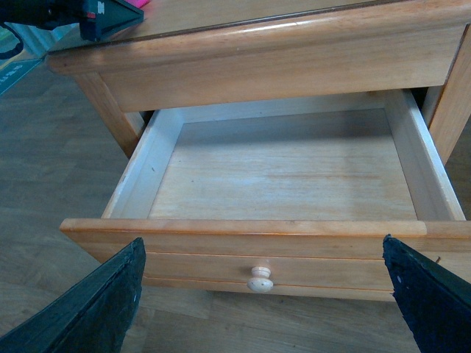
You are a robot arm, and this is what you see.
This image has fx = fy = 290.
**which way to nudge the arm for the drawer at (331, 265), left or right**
right

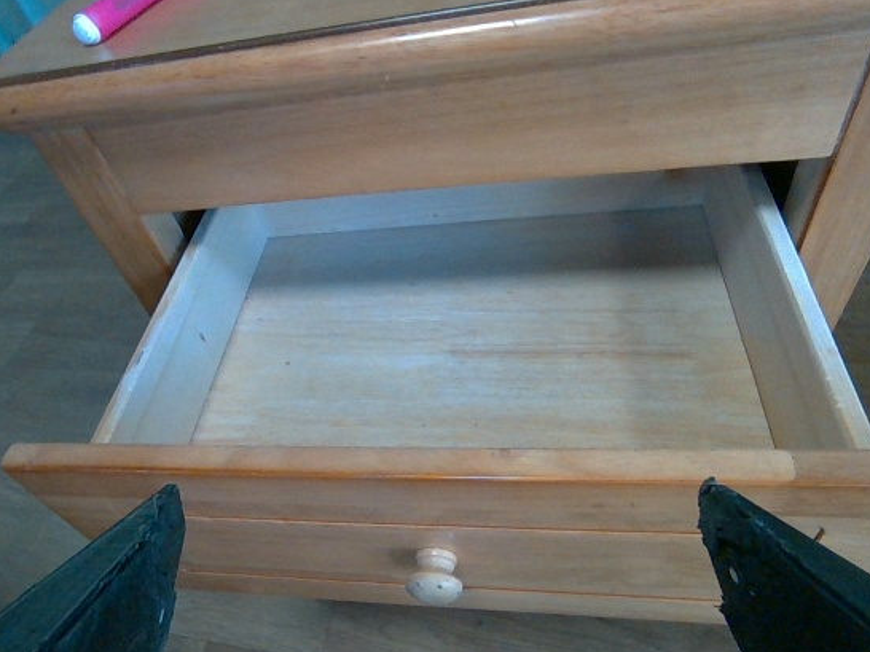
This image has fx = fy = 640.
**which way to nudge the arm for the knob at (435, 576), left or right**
right

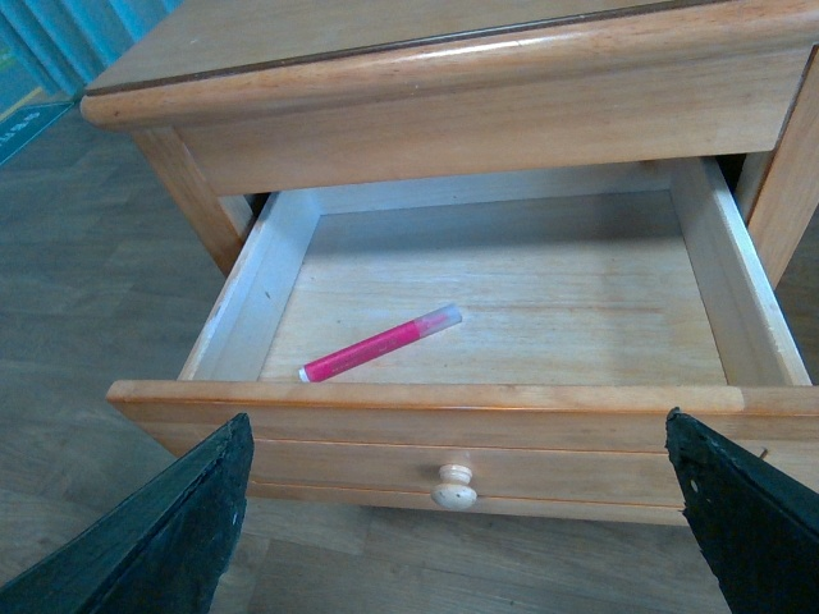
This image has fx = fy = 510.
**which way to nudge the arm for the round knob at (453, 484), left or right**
right

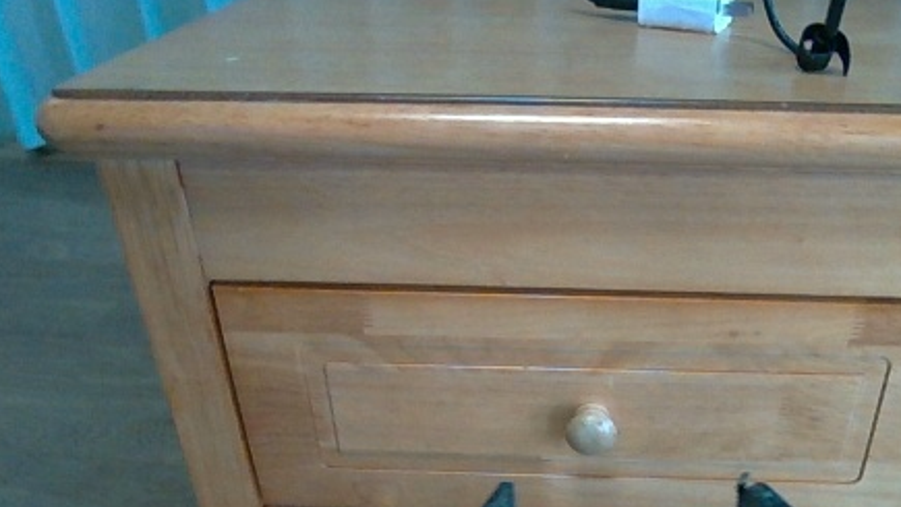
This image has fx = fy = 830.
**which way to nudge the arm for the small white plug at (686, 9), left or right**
right

